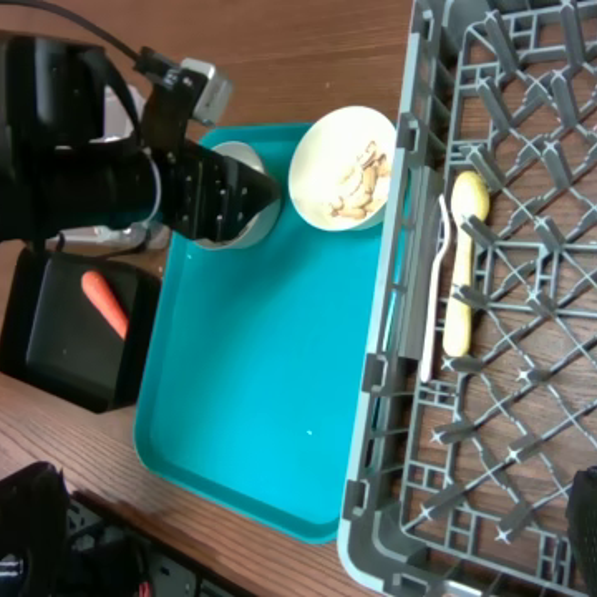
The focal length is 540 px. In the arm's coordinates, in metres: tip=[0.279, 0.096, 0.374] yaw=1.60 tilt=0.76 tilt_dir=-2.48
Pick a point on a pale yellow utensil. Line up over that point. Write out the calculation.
Pale yellow utensil: pixel (471, 201)
Going straight down, the gripper lands at: (556, 410)
Error right in the picture ~ -0.052 m
Error up in the picture ~ 0.169 m
Picture right, in the arm's axes = (cos(yaw), sin(yaw)) = (cos(1.60), sin(1.60)) = (-0.029, 1.000)
Picture up, in the arm's axes = (-sin(yaw), cos(yaw)) = (-1.000, -0.029)
Move = error right * picture right + error up * picture up = -0.052 * (-0.029, 1.000) + 0.169 * (-1.000, -0.029) = (-0.167, -0.057) m
Goal = tip + move = (0.279, 0.096) + (-0.167, -0.057) = (0.112, 0.039) m
Length of the move = sqrt((-0.167)**2 + (-0.057)**2) = 0.176 m
Lined up before moving (within 0.02 m)? 0.176 >= 0.02, so no
